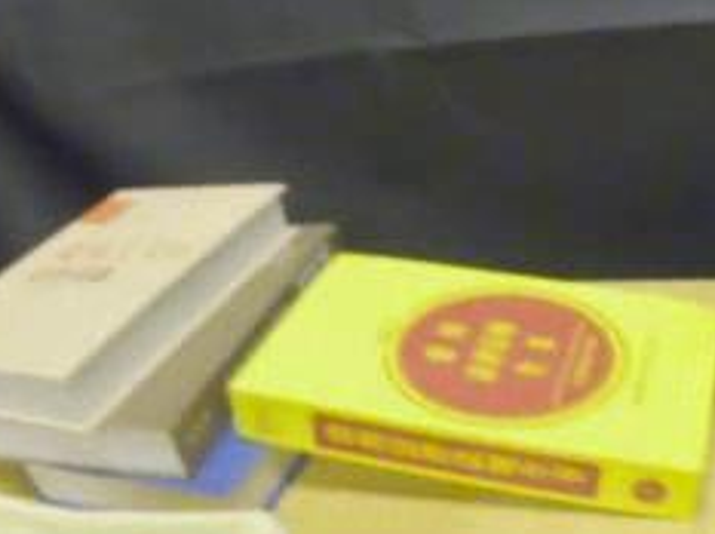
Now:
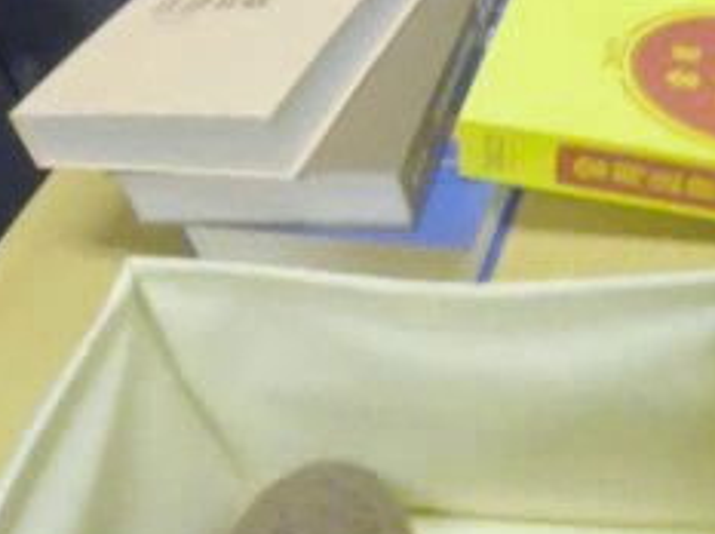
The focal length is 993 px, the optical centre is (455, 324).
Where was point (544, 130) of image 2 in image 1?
[301, 400]
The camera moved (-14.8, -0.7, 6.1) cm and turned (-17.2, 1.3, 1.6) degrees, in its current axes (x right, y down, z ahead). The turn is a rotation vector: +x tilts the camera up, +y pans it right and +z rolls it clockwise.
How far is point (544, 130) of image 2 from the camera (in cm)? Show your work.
Match in image 1: (301, 400)
Lens distortion: too large to triangulate
Estimated depth: about 47.2 cm
